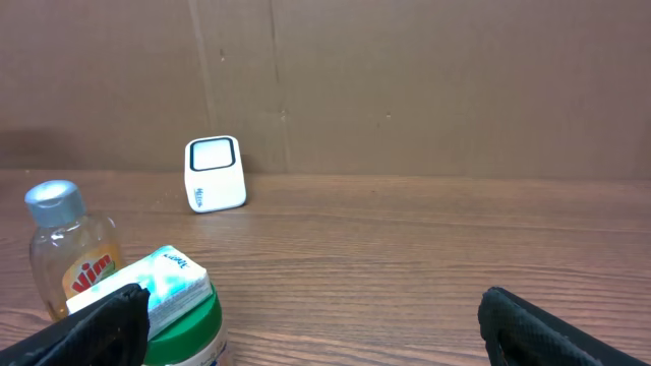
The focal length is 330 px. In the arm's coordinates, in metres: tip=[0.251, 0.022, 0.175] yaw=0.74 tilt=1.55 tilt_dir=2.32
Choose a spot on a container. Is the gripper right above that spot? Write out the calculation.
Container: pixel (75, 255)
Where the gripper would land: below the image
Gap right in the image ≈ -0.190 m
Gap up in the image ≈ 0.124 m
Image right, in the arm's axes = (cos(yaw), sin(yaw)) = (cos(0.74), sin(0.74)) = (0.738, 0.674)
Image up, in the arm's axes = (-sin(yaw), cos(yaw)) = (-0.674, 0.738)
Move = gap right * image right + gap up * image up = -0.190 * (0.738, 0.674) + 0.124 * (-0.674, 0.738) = (-0.224, -0.037) m
Goal = tip + move = (0.251, 0.022) + (-0.224, -0.037) = (0.027, -0.015) m
Distance to move = sqrt((-0.224)^2 + (-0.037)^2) = 0.227 m
Lined up (within 0.02 m)? 0.227 >= 0.02, so no
